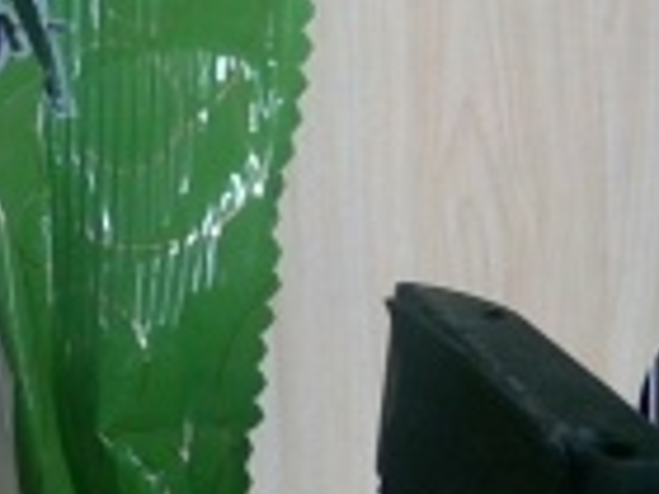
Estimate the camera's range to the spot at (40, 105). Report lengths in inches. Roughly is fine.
roughly 3 inches
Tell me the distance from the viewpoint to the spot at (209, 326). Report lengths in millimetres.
roughly 76 millimetres
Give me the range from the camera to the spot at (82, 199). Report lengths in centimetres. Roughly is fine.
roughly 7 centimetres
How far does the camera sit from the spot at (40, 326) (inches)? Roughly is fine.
roughly 3 inches
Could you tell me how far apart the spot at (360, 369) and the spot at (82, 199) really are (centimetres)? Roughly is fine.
roughly 21 centimetres
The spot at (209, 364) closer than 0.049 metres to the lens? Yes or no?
no
